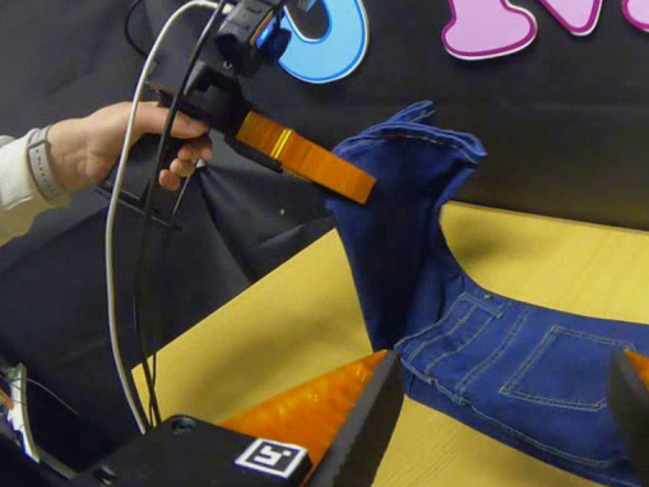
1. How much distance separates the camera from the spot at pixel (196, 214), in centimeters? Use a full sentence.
In this image, the depth of the spot at pixel (196, 214) is roughly 114.0 cm.
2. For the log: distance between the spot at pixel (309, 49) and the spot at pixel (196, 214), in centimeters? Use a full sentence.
The distance separating the spot at pixel (309, 49) and the spot at pixel (196, 214) is roughly 66.2 cm.
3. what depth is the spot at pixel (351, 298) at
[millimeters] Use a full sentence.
The depth of the spot at pixel (351, 298) is 645 mm.
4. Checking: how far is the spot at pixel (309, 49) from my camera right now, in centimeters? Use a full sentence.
The camera sees the spot at pixel (309, 49) at a depth of 64.0 cm.
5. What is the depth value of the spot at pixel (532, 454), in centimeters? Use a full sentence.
The distance between the lens and the spot at pixel (532, 454) is 29.4 cm.
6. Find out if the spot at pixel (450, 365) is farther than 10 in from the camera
yes
